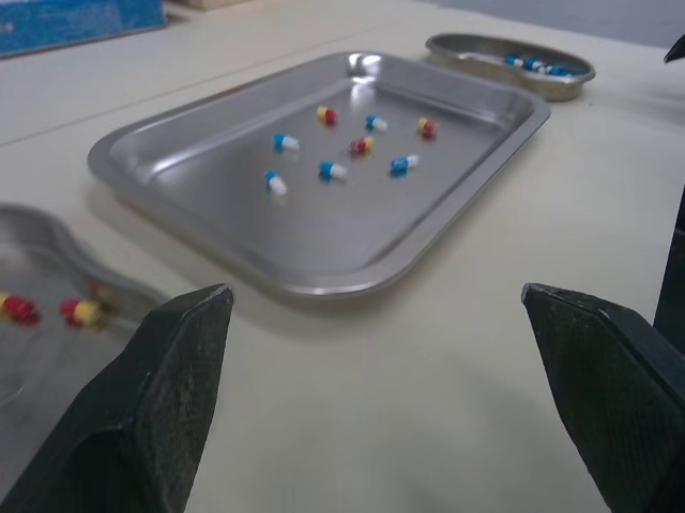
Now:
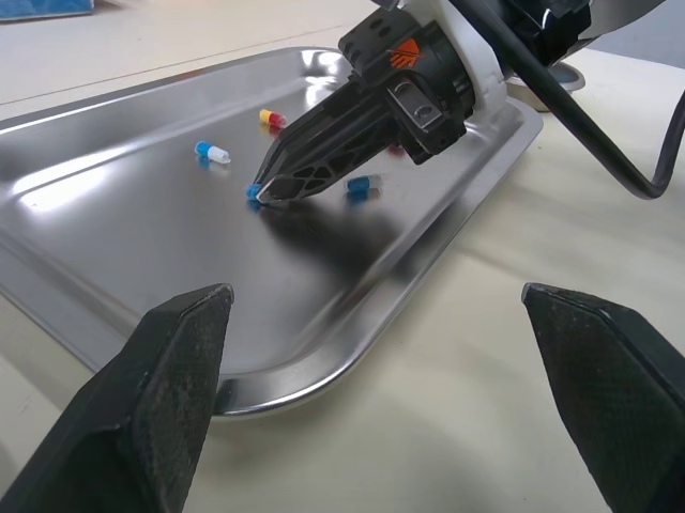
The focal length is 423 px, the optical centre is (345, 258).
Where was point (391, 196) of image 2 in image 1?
[425, 171]
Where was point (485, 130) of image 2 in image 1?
[502, 119]
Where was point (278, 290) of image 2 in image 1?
[346, 235]
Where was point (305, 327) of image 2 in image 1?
[367, 257]
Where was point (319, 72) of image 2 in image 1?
[362, 72]
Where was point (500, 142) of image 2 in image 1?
[514, 128]
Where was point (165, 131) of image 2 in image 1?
[247, 125]
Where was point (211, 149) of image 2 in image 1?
[284, 138]
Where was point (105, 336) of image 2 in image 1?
[252, 249]
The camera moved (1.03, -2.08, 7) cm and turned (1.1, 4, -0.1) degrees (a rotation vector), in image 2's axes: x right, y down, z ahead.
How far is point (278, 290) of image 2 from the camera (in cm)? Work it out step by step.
Same point in image 1: (346, 235)
Lens distortion: small
With the camera's turn undone = (346, 235) rotated by (-1.1, -4, 0.1) degrees = (316, 243)
Disparity in y = 243 - 290 = -47 px
Pixels from centre = 243 - 258 = -15 px
Depth = (focal length * move down - pixels from centre * move ahead) / disparity = (423 * (-2.08) - (-15) * 7) / (-47) = (-879.84 - (-105)) / (-47) = -774.84 / (-47) = 16.5 cm
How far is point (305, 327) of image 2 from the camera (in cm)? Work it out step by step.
Same point in image 1: (367, 257)
Lens distortion: small
With the camera's turn undone = (367, 257) rotated by (-1.1, -4, 0.1) degrees = (337, 265)
Disparity in y = 265 - 327 = -62 px
Pixels from centre = 265 - 258 = 7 px
Depth = (focal length * move down - pixels from centre * move ahead) / disparity = (423 * (-2.08) - 7 * 7) / (-62) = (-879.84 - 49) / (-62) = -928.84 / (-62) = 15.0 cm
